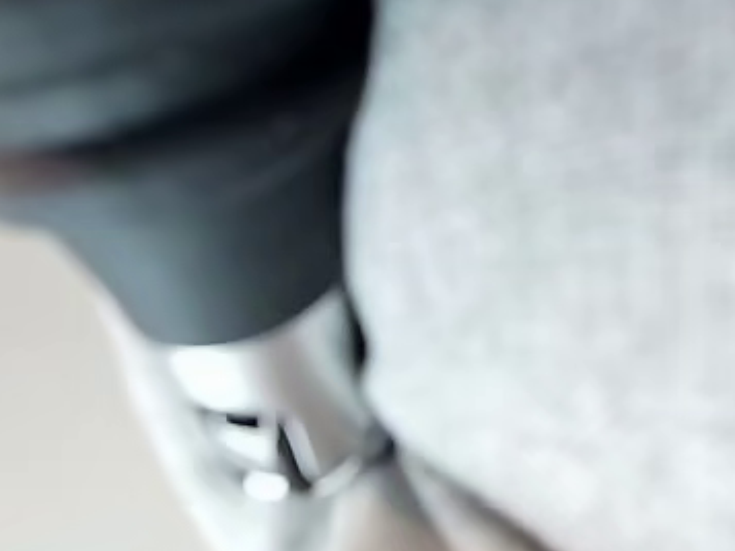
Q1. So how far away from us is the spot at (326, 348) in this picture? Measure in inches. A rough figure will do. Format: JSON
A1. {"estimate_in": 3}

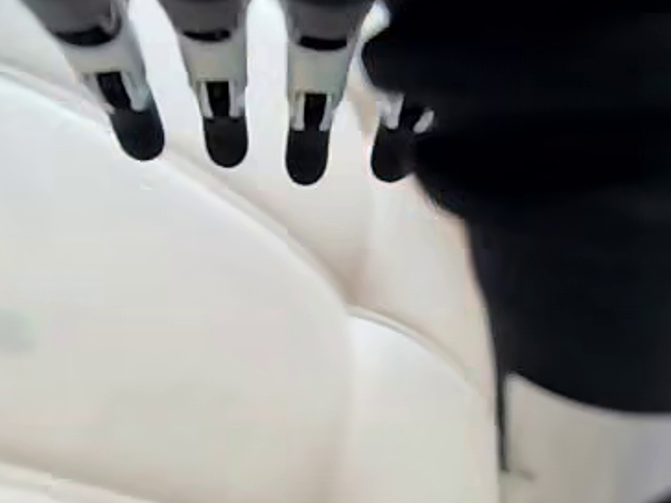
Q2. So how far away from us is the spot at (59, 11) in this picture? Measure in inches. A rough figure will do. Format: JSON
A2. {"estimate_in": 3}

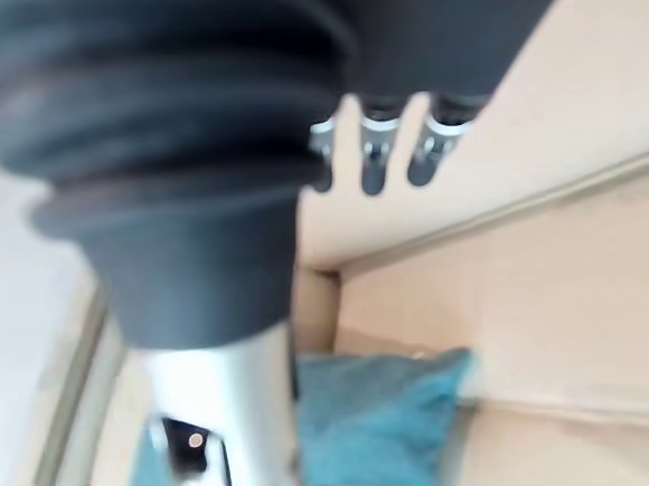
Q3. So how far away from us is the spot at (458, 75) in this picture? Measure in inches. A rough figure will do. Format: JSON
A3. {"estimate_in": 3}

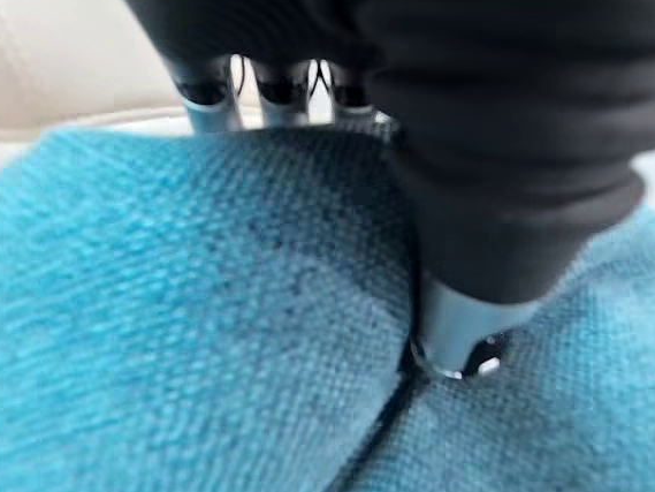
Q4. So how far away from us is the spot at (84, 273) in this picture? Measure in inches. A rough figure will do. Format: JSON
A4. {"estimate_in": 3}

